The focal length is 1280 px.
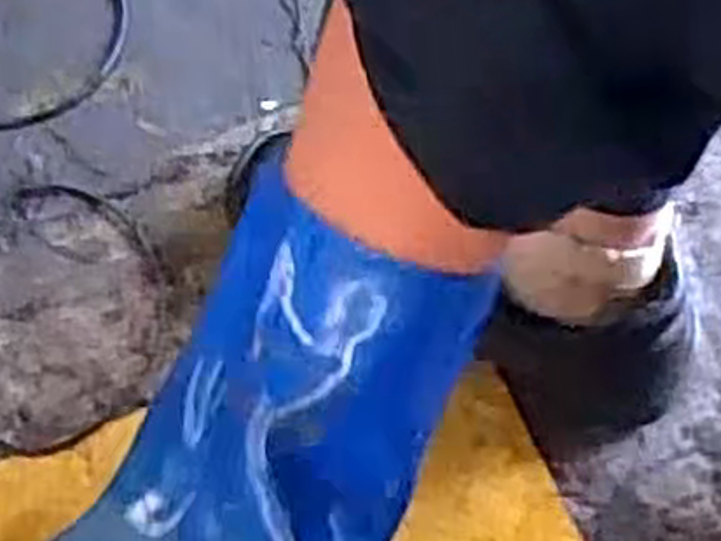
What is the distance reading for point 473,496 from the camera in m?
0.682

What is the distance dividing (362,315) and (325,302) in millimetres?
12

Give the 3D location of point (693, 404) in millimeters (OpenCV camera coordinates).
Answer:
(177, 72, 711)

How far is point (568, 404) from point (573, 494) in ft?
0.164

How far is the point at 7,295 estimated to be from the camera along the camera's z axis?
72.2 centimetres

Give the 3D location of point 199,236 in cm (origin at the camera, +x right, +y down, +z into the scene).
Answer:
(-9.5, -2.0, 74.5)

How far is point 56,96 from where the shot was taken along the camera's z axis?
0.775m

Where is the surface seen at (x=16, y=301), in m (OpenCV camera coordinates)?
(-0.199, 0.018, 0.722)

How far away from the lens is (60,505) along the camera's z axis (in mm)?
671

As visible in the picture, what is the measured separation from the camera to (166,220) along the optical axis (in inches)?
29.38

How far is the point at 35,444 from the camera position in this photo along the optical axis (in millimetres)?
694

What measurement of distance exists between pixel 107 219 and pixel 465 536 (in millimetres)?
273

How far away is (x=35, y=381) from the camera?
0.706 meters

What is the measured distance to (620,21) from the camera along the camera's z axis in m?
0.297

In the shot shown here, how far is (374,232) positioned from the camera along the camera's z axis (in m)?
0.343

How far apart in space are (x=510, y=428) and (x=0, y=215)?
32.0cm

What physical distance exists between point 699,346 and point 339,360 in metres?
0.383
